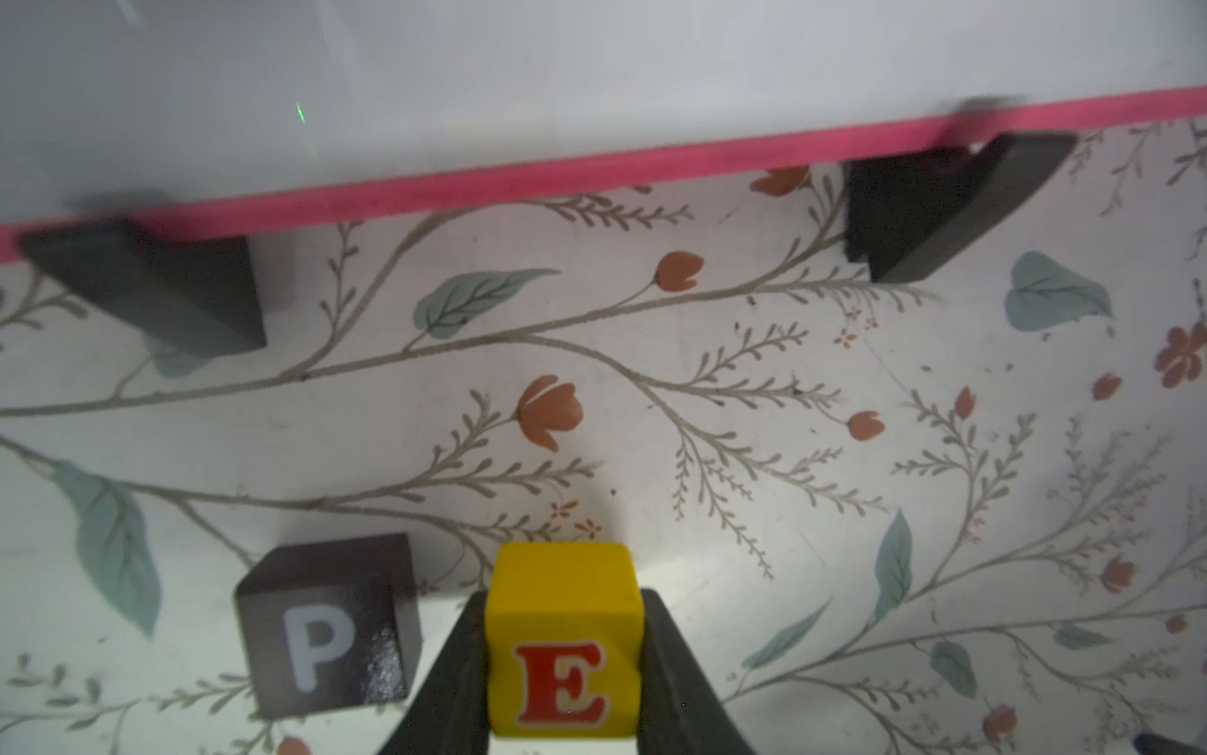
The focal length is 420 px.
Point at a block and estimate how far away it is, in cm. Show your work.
Position in the image: (563, 599)
Edges: (486, 640), (642, 640)
Size in pixels = 642 - 486 = 156 px
True size ≈ 2.9 cm
Depth = focal length * true size / size in pixels = 420 * 2.9 / 156 = 7.8 cm
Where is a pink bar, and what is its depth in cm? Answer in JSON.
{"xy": [261, 213], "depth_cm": 6.6}
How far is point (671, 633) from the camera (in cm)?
7.8
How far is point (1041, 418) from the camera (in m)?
0.116
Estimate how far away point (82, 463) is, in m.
0.096
